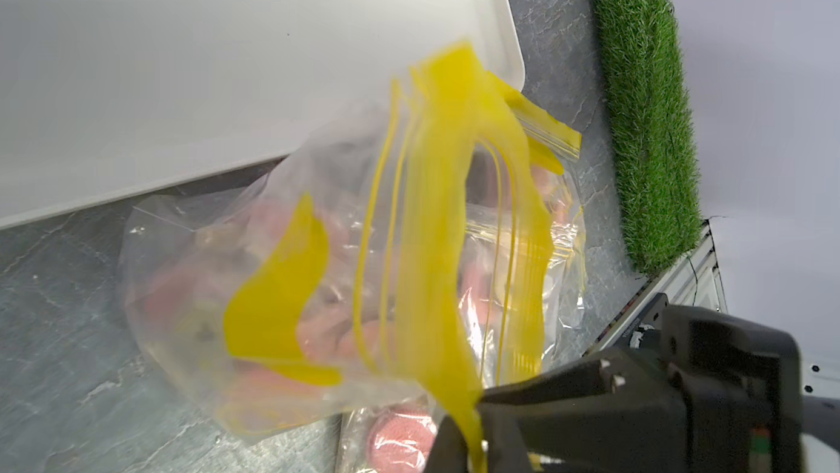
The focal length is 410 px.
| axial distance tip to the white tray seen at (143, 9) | 17.1 centimetres |
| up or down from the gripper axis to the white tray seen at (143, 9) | Up |
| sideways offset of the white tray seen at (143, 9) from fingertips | Left: 17.0 centimetres |
